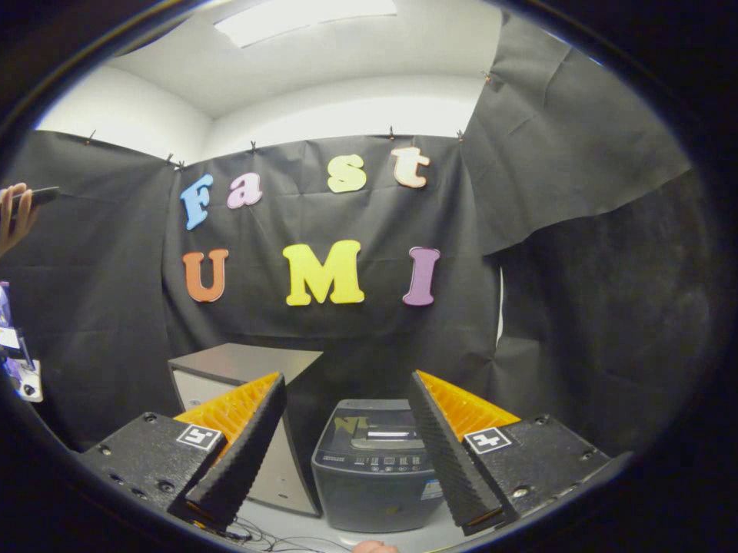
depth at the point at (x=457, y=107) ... 112 cm
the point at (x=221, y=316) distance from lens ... 114 cm
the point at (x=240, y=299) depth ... 113 cm
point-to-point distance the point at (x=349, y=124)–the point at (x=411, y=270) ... 103 cm
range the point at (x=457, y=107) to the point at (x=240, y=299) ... 184 cm
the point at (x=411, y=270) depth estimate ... 109 cm
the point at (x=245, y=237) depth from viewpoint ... 114 cm
